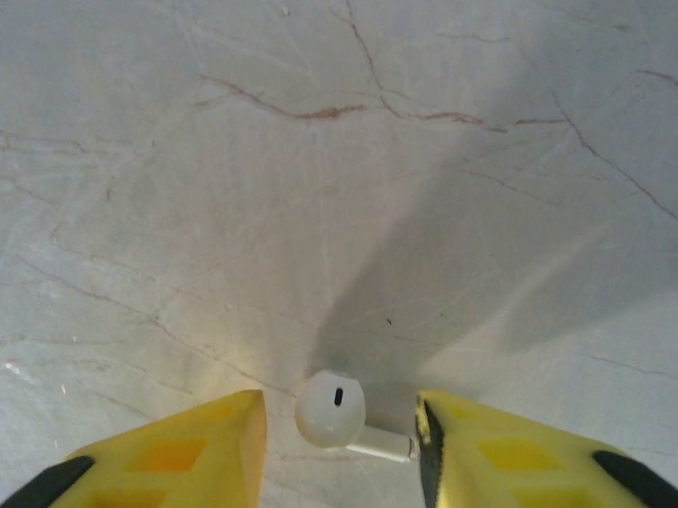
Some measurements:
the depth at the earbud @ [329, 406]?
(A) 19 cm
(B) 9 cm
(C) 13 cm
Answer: (B) 9 cm
